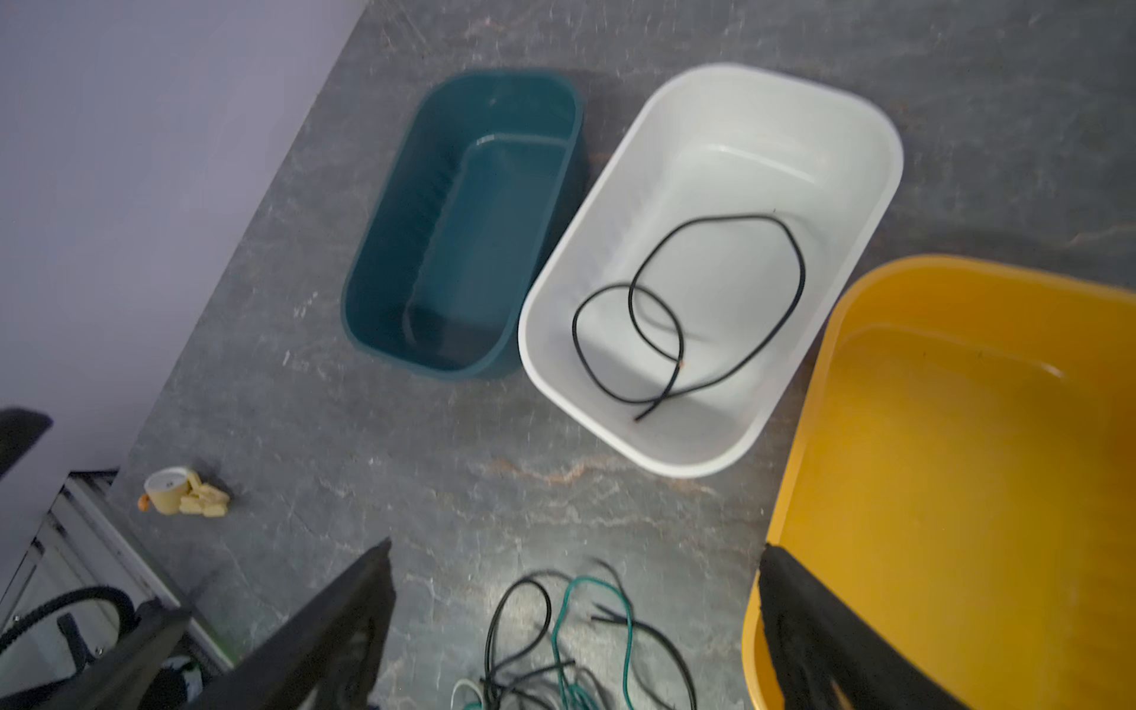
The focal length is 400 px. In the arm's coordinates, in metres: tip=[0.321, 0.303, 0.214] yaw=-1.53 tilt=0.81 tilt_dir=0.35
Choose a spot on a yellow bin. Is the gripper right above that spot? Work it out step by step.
Yellow bin: pixel (956, 509)
Spot straight below the gripper: (657, 501)
Gap right in the picture ≈ 0.169 m
Gap up in the picture ≈ -0.001 m
Picture right, in the arm's axes = (cos(yaw), sin(yaw)) = (cos(-1.53), sin(-1.53)) = (0.041, -0.999)
Picture up, in the arm's axes = (-sin(yaw), cos(yaw)) = (0.999, 0.041)
Move = gap right × picture right + gap up × picture up = 0.169 × (0.041, -0.999) + (-0.001) × (0.999, 0.041) = (0.006, -0.169) m
Target = tip + move = (0.321, 0.303) + (0.006, -0.169) = (0.327, 0.134) m
Length of the move = √(0.006² + (-0.169)²) = 0.169 m
Lined up (within 0.02 m)? 0.169 ≥ 0.02, so no
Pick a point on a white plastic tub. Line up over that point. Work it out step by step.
White plastic tub: pixel (743, 139)
Spot straight below the gripper: (657, 501)
Gap right in the picture ≈ 0.083 m
Gap up in the picture ≈ 0.246 m
Picture right, in the arm's axes = (cos(yaw), sin(yaw)) = (cos(-1.53), sin(-1.53)) = (0.041, -0.999)
Picture up, in the arm's axes = (-sin(yaw), cos(yaw)) = (0.999, 0.041)
Move = gap right × picture right + gap up × picture up = 0.083 × (0.041, -0.999) + 0.246 × (0.999, 0.041) = (0.249, -0.073) m
Target = tip + move = (0.321, 0.303) + (0.249, -0.073) = (0.570, 0.230) m
Length of the move = √(0.249² + (-0.073)²) = 0.259 m
Lined up already (within 0.02 m)? 0.259 ≥ 0.02, so no
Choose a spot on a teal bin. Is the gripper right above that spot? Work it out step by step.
Teal bin: pixel (483, 193)
Spot straight below the gripper: (657, 501)
Gap right in the picture ≈ -0.150 m
Gap up in the picture ≈ 0.263 m
Picture right, in the arm's axes = (cos(yaw), sin(yaw)) = (cos(-1.53), sin(-1.53)) = (0.041, -0.999)
Picture up, in the arm's axes = (-sin(yaw), cos(yaw)) = (0.999, 0.041)
Move = gap right × picture right + gap up × picture up = -0.150 × (0.041, -0.999) + 0.263 × (0.999, 0.041) = (0.257, 0.161) m
Target = tip + move = (0.321, 0.303) + (0.257, 0.161) = (0.578, 0.464) m
Length of the move = √(0.257² + 0.161²) = 0.303 m
Lined up (within 0.02 m)? 0.303 ≥ 0.02, so no
